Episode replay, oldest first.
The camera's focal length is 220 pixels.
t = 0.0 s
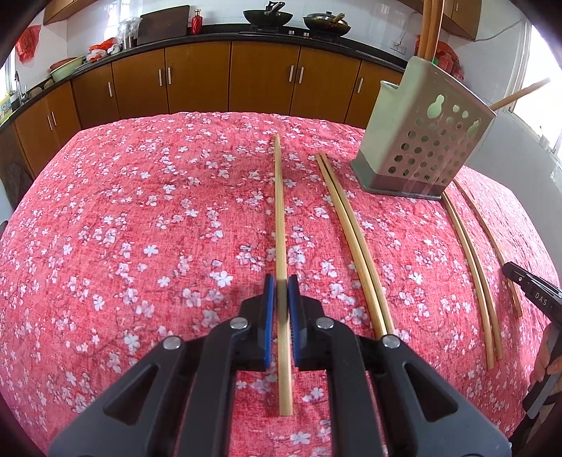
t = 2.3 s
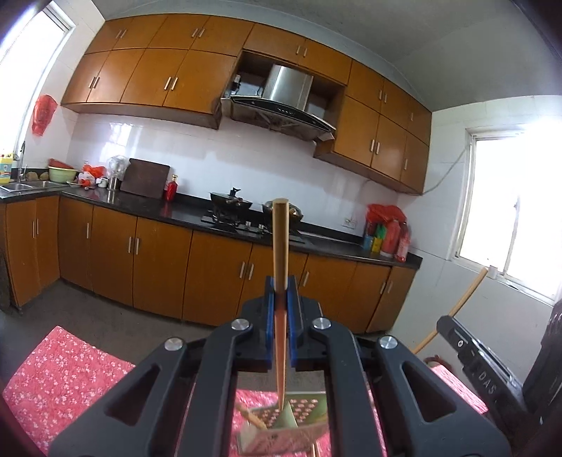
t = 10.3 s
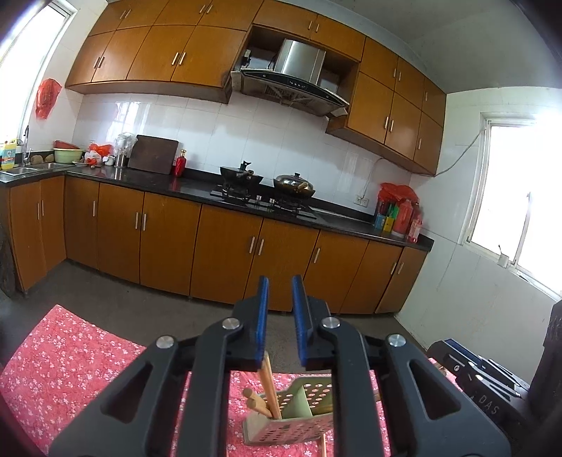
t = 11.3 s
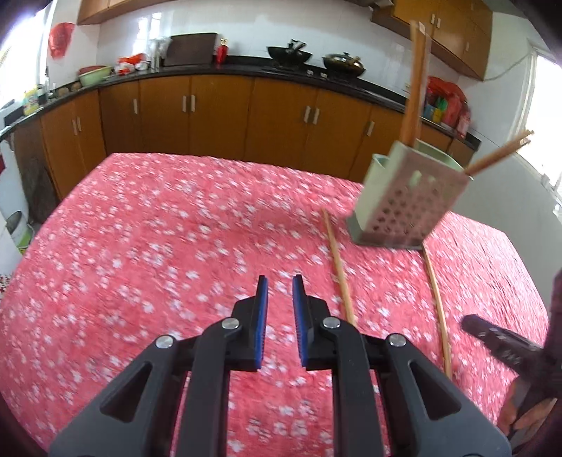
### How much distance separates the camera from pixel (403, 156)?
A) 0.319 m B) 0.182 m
B

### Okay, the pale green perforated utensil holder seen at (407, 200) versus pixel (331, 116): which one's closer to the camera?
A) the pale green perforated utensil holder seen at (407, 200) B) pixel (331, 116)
A

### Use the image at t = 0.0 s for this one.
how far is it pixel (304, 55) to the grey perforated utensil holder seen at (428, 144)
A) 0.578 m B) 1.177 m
B

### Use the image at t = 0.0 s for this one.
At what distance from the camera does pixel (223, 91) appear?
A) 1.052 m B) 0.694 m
A

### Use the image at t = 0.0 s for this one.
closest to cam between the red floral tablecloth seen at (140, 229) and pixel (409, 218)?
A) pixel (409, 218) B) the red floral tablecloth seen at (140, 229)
B

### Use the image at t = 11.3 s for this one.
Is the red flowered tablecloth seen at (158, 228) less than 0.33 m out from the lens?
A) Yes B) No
A

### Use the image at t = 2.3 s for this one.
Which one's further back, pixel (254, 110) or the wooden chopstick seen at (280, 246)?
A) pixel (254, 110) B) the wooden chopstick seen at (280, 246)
A

